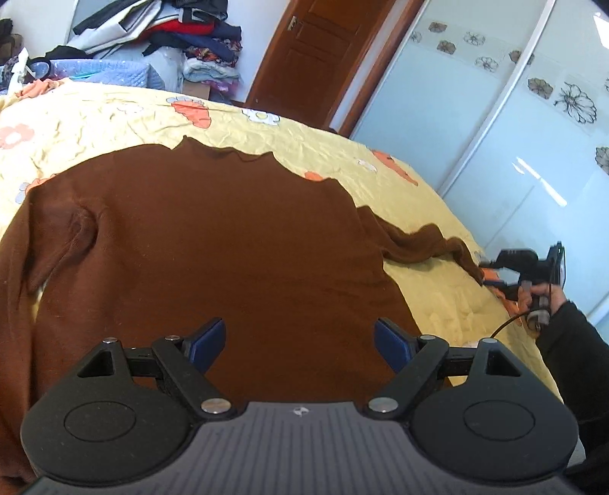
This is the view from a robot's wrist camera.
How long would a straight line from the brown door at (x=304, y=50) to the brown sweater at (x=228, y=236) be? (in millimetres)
2487 mm.

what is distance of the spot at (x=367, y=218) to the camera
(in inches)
17.5 in.

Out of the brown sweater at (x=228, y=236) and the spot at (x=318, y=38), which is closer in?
The brown sweater at (x=228, y=236).

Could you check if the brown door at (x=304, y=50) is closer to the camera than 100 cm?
No.

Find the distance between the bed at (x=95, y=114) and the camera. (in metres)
0.380 m.

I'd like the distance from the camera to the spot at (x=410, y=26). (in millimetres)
1116 mm.

